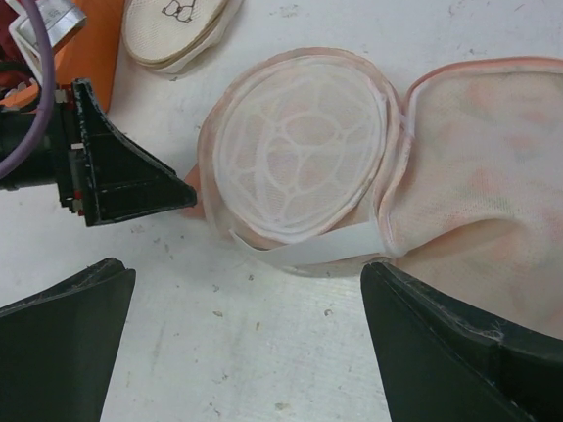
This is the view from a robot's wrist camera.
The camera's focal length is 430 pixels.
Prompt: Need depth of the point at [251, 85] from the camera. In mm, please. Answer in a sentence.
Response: The z-distance from the camera to the point at [251, 85] is 370 mm.

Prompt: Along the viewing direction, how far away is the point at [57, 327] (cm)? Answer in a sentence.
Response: The point at [57, 327] is at a depth of 9.1 cm.

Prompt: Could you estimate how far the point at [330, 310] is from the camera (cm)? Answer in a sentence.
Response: Along the camera's viewing axis, the point at [330, 310] is 34.1 cm out.

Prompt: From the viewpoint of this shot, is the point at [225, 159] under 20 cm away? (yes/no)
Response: no

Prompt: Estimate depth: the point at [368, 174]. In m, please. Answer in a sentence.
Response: Along the camera's viewing axis, the point at [368, 174] is 0.309 m out.

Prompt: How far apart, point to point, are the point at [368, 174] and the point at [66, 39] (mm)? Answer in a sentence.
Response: Taking depth into account, the point at [368, 174] and the point at [66, 39] are 239 mm apart.

